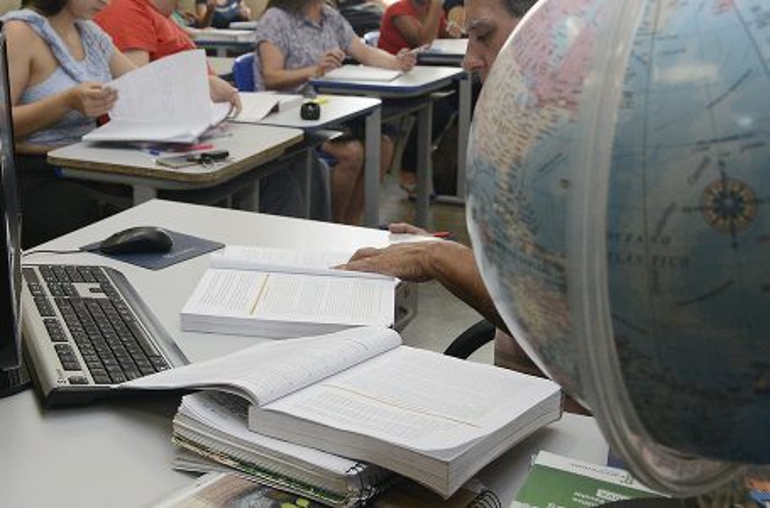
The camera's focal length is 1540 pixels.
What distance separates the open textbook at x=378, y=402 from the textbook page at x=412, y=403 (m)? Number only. 0.03
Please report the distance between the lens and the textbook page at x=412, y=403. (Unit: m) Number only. 1.41
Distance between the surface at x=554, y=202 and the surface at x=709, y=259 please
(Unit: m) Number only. 0.11
